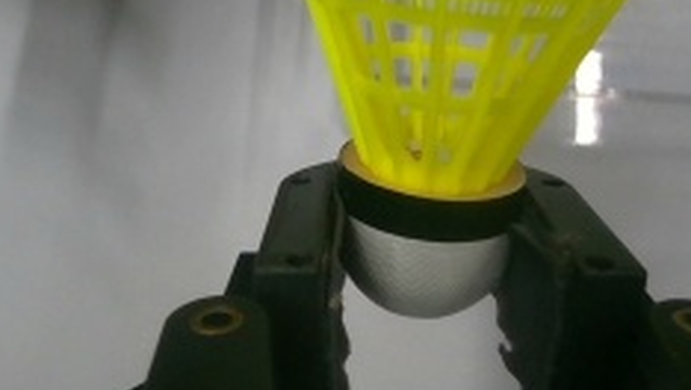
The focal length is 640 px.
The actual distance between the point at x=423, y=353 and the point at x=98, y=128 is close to 16.9 centimeters.
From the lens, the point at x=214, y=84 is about 28.4 centimeters away.
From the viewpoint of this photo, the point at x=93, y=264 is 27.1 centimeters away.
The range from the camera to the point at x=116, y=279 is 27.0 centimeters.
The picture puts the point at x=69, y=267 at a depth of 27.1 centimeters.
